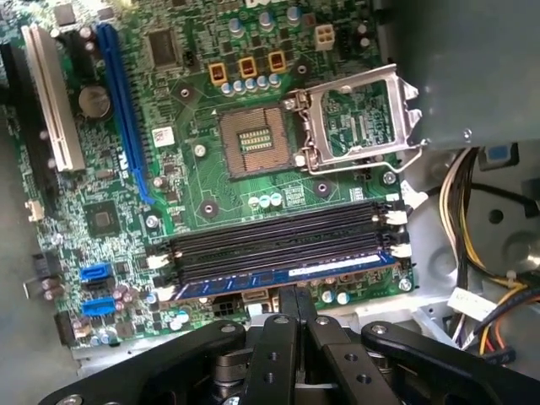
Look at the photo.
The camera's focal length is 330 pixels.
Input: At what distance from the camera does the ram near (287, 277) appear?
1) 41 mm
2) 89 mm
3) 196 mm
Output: 3
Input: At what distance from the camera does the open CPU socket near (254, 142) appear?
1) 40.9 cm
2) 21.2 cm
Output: 2
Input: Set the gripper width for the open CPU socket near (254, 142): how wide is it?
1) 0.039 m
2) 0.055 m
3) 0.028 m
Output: 1
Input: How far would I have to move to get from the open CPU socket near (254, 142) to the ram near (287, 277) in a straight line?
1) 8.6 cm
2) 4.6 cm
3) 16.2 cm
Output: 1
